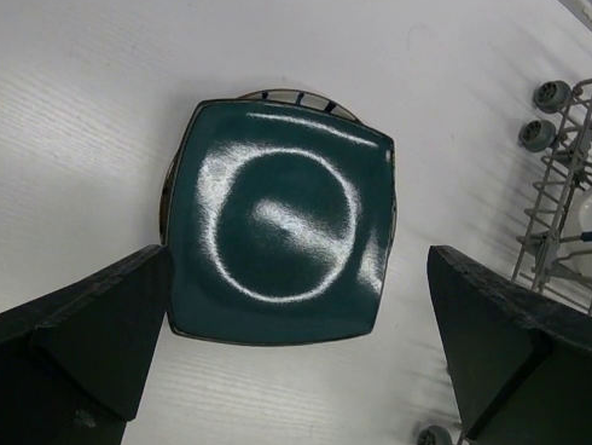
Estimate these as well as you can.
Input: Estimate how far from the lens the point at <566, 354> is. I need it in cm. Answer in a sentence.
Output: The range from the camera to the point at <566, 354> is 6.8 centimetres.
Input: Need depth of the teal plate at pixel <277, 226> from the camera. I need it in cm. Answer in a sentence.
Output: The depth of the teal plate at pixel <277, 226> is 35.8 centimetres.
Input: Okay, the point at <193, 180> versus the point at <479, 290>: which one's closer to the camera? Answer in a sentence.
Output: For the point at <193, 180> versus the point at <479, 290>, closer to the camera is the point at <479, 290>.
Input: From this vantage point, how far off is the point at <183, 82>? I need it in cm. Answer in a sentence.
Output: Along the camera's viewing axis, the point at <183, 82> is 35.2 centimetres out.
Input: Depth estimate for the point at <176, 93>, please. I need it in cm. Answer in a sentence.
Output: The image puts the point at <176, 93> at a depth of 35.2 centimetres.
